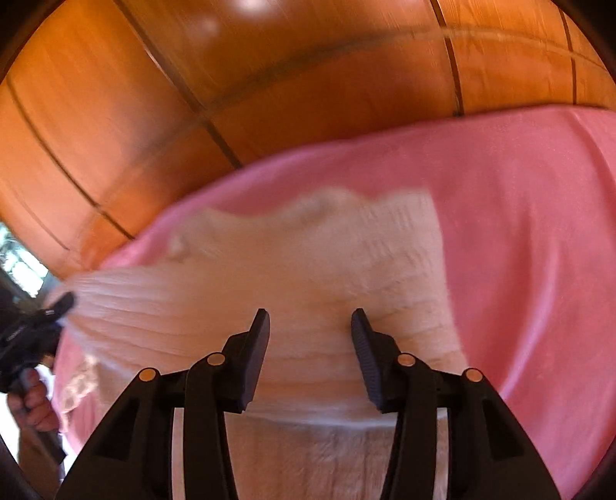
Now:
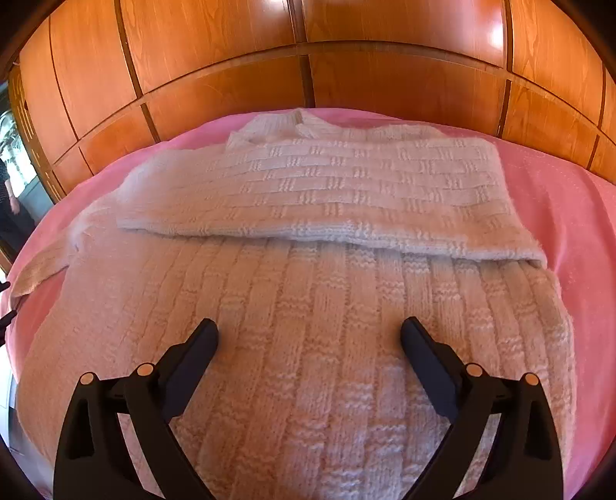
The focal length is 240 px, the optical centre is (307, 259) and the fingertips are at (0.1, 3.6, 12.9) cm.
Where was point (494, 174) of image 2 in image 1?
[421, 252]
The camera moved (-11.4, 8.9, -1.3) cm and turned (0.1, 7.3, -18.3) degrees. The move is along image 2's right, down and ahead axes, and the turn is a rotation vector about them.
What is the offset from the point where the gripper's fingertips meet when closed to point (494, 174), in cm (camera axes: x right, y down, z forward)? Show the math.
Same point in image 1: (421, 252)
Lens distortion: too large to triangulate
Depth by eye: about 14.9 cm
Right of the camera: about 16.1 cm
Down from the camera: about -7.3 cm
From the fingertips = (right, down, depth) - fingertips = (16.1, -7.3, 14.9) - (0.1, 3.6, 12.9) = (16.0, -10.9, 2.0) cm
Between the fingers? no
